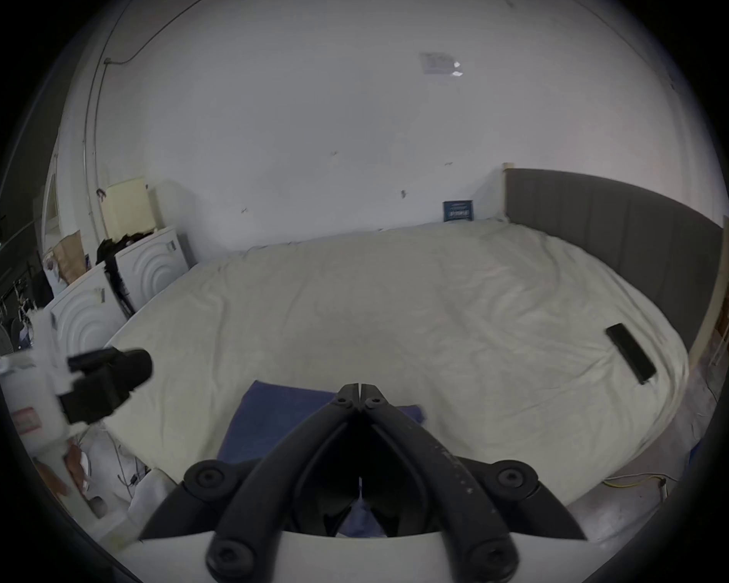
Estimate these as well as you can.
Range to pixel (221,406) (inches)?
11.2 inches
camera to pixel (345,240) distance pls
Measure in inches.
39.6 inches
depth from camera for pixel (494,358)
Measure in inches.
11.9 inches
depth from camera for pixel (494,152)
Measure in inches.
36.4 inches
